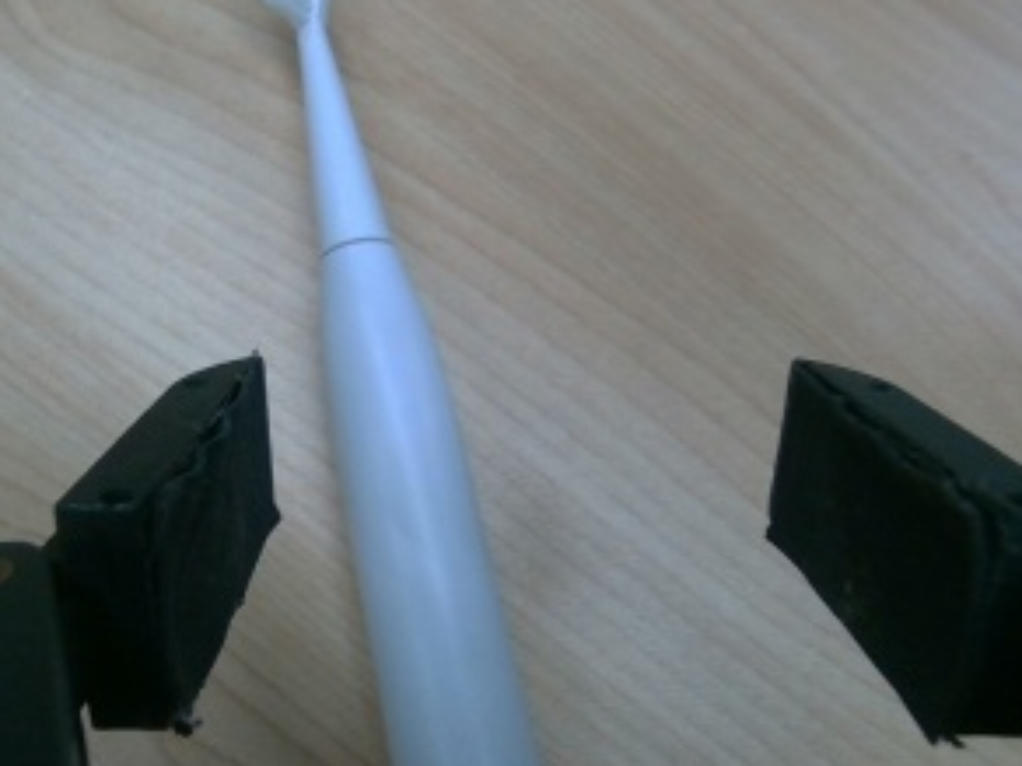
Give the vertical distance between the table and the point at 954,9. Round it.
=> It's 0in up.
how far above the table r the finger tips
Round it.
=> The drop is 2in.
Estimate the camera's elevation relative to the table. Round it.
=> The camera is at 6in.
